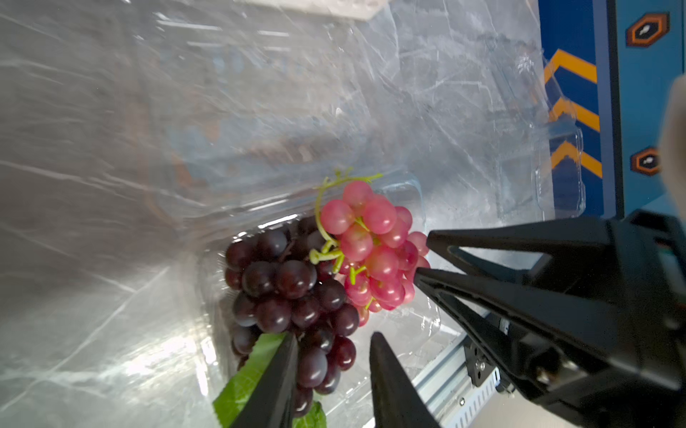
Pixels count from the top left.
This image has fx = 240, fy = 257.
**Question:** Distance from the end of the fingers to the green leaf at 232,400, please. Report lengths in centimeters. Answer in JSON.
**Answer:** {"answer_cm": 6.6}

